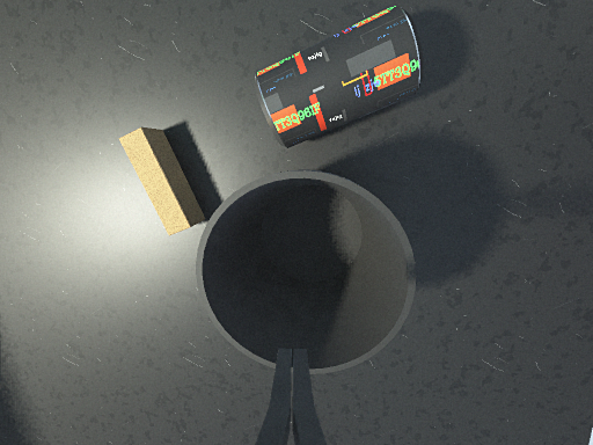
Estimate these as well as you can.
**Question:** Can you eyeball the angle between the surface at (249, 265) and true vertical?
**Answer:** 11°

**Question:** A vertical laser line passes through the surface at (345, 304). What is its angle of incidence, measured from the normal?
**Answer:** 80°

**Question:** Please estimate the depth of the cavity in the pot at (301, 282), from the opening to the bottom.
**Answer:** 11.0 centimetres

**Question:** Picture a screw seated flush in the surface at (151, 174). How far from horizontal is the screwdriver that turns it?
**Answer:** 90°

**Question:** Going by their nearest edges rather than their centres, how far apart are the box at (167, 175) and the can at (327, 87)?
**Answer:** 11.5 centimetres

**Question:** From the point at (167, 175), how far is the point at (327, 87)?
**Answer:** 17.0 centimetres

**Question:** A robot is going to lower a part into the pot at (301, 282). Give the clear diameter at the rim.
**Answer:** 14.0 centimetres

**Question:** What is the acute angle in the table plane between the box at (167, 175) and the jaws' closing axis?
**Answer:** 67°

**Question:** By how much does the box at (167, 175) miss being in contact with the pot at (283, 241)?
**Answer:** 5.3 centimetres

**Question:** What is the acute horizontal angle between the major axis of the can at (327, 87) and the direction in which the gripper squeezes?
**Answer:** 23°

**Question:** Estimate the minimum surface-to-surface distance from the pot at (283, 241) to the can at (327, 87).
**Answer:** 2.6 centimetres

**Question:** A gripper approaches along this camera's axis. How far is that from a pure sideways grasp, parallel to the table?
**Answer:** 74°

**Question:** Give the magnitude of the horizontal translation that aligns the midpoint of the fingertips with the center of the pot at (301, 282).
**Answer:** 0.3 centimetres

